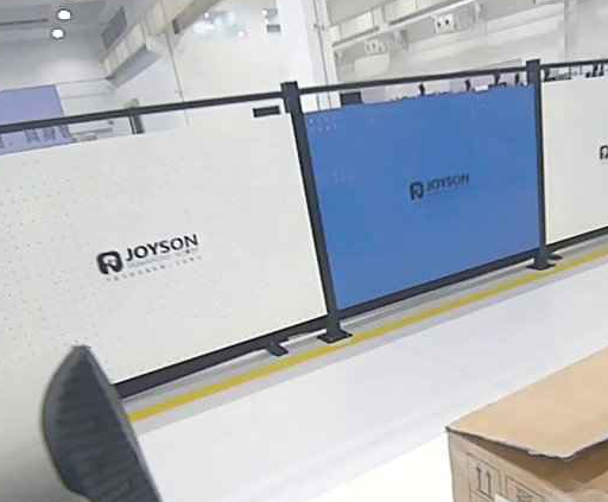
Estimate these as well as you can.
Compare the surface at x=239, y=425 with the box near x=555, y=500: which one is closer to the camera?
box near x=555, y=500

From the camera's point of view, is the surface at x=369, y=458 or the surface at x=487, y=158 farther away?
surface at x=487, y=158

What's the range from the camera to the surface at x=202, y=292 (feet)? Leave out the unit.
8.1

